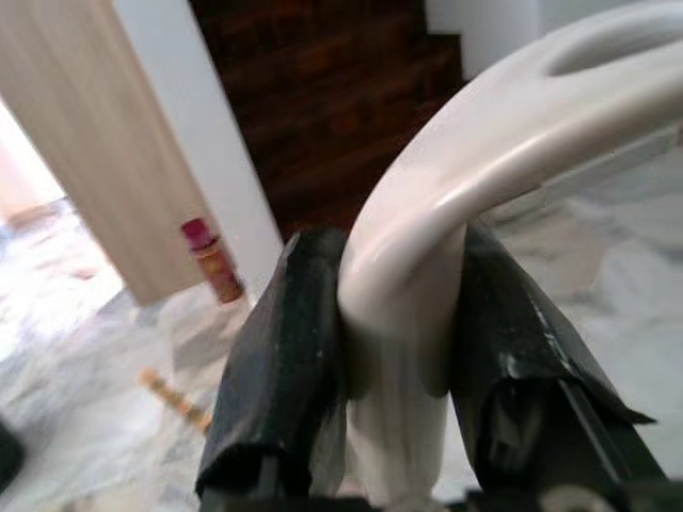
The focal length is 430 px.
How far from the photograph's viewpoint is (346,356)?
0.229ft

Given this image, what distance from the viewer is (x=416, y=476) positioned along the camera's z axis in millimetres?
92

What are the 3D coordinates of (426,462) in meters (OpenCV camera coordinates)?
(0.017, 0.044, 0.090)

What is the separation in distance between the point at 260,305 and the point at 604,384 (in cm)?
5.3

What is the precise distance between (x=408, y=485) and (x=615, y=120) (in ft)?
0.262

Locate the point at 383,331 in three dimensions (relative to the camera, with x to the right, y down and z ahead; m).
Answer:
(0.006, 0.012, 0.064)

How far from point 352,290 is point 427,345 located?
1.5cm

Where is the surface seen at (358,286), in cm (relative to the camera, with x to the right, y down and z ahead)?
(0.2, 0.5, 6.1)

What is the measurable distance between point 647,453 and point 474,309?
0.031 metres

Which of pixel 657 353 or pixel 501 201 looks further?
pixel 657 353

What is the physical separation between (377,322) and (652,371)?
101.7 centimetres

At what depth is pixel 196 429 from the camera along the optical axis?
103.9 centimetres

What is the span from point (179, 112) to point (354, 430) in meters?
1.002

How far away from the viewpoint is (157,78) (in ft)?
3.015

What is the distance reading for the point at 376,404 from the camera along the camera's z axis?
3.02 inches

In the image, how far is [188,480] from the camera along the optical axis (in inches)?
36.97

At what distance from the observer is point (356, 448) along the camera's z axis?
0.291 ft

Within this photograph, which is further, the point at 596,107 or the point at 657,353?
the point at 657,353

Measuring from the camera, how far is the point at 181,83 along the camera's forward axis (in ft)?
3.064

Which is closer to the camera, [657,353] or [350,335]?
[350,335]

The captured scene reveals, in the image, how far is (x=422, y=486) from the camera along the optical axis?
0.313ft
